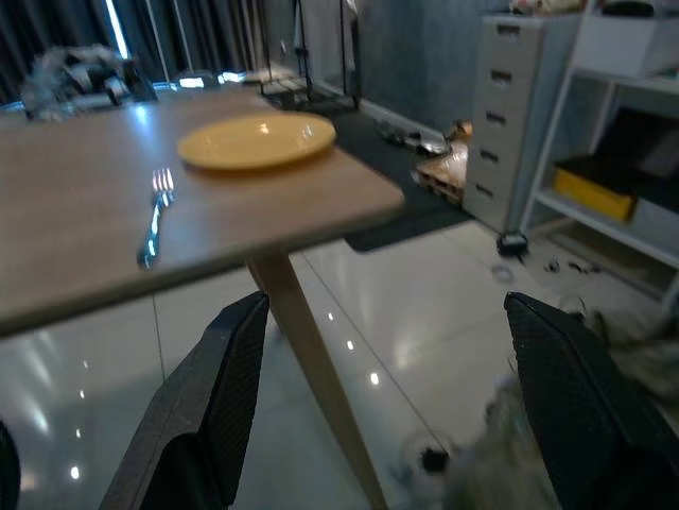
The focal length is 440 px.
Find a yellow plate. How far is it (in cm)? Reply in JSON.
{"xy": [305, 130], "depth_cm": 62.7}
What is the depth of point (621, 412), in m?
0.07
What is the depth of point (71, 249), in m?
0.41
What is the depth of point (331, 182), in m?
0.49
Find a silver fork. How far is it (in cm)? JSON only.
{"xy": [163, 186], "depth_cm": 52.2}
